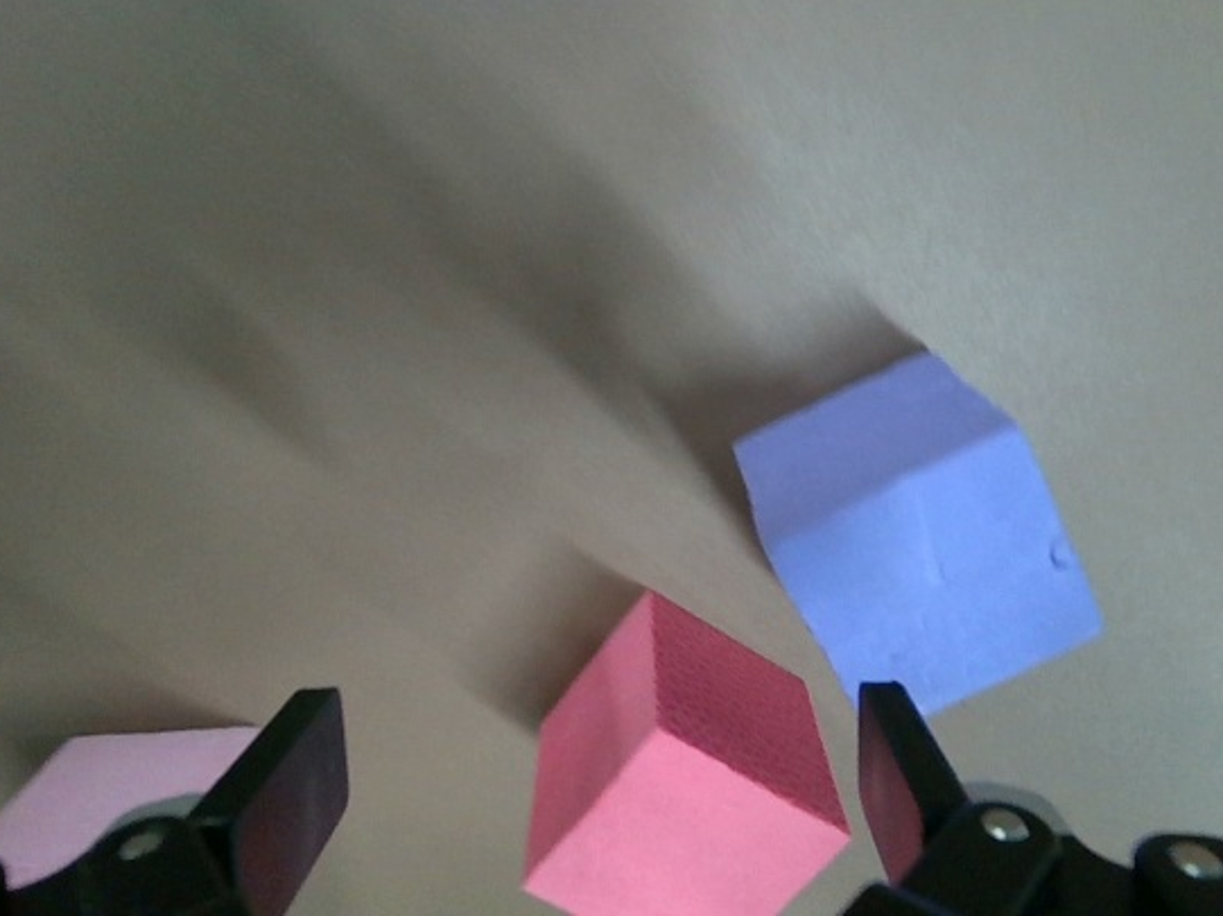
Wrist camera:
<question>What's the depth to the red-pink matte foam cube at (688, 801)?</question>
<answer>8 in</answer>
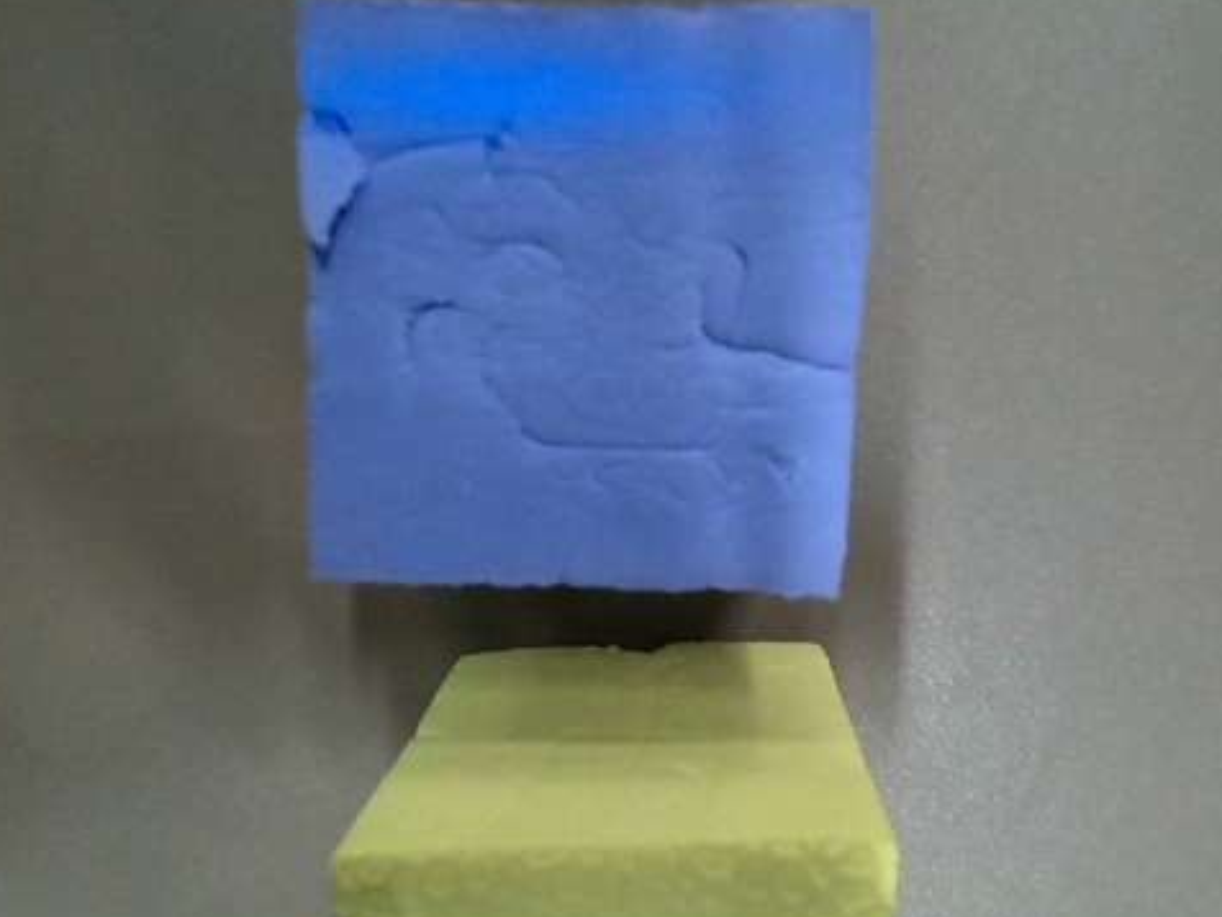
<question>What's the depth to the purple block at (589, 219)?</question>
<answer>4 in</answer>
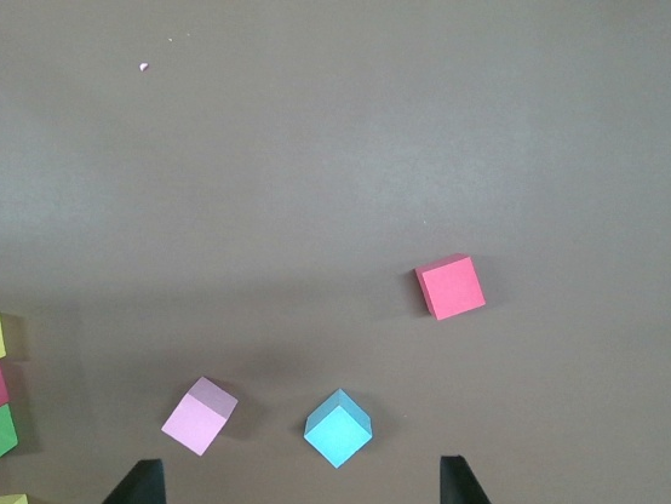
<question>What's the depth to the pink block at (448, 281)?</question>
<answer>21 in</answer>
